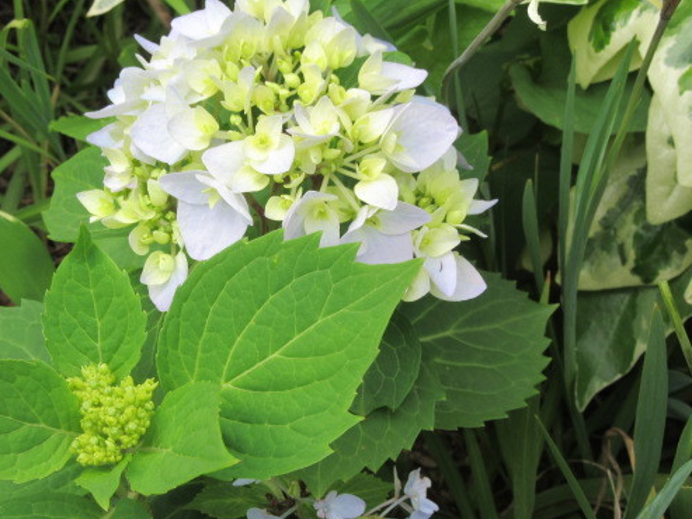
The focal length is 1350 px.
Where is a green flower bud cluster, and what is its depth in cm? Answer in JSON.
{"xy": [110, 414], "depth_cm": 41.4}
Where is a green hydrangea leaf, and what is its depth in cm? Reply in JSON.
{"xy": [281, 344], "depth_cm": 41.3}
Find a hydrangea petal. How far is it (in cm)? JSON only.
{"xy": [209, 227], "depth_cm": 42.9}
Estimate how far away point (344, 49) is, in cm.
43.8
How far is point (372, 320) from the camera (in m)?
0.397
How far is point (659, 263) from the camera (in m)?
0.558
